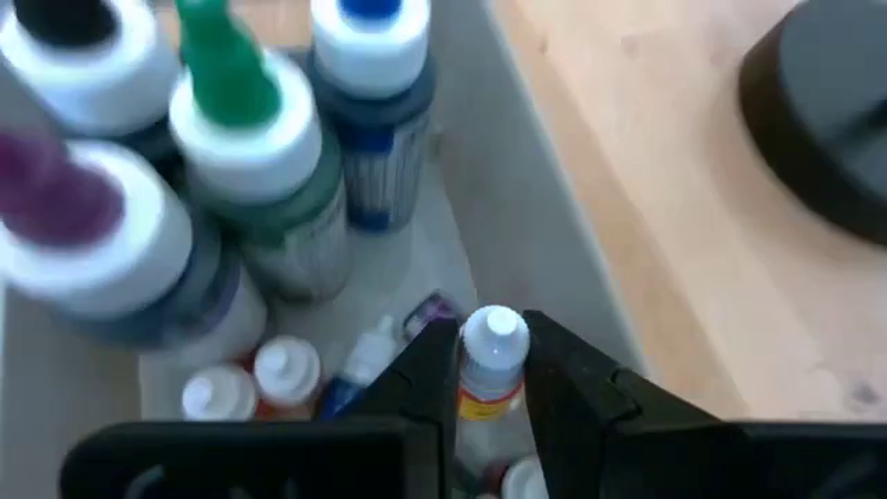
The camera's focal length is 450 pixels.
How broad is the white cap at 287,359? 1.7 centimetres
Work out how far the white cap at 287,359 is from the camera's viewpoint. 11.8 centimetres
